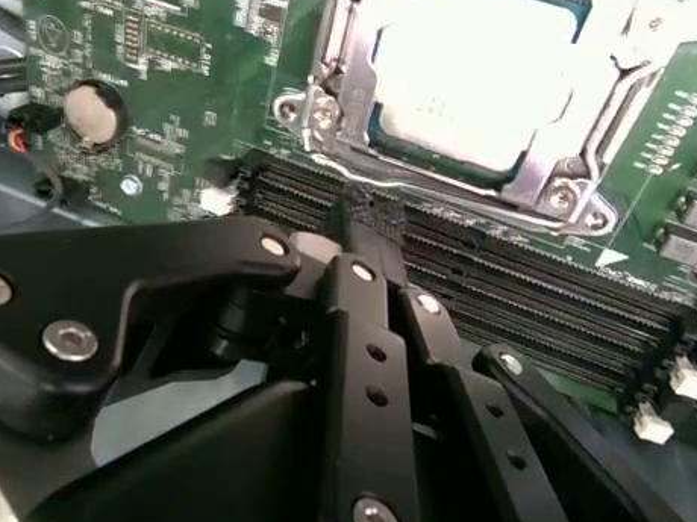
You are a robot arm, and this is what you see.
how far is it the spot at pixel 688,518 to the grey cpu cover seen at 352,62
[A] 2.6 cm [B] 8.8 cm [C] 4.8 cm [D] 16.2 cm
D

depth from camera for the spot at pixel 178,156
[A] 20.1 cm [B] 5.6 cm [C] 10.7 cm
A

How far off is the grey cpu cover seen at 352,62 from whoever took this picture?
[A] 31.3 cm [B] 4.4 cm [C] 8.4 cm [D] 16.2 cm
D

